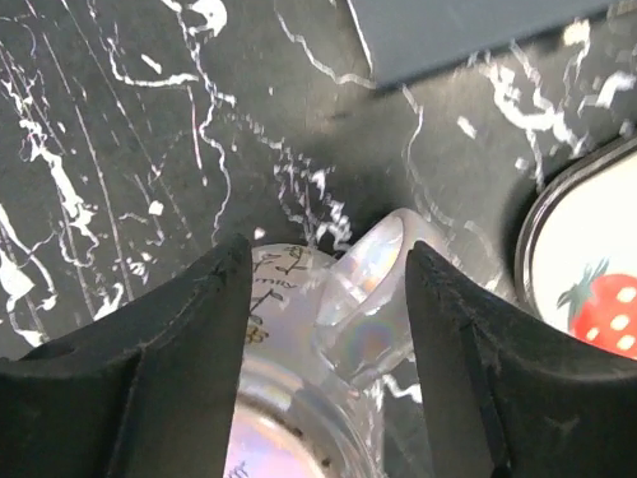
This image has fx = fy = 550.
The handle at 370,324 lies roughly 1.0 in from the fingertips.
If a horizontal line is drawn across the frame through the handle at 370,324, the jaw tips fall above it.
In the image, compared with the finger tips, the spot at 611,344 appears lower.
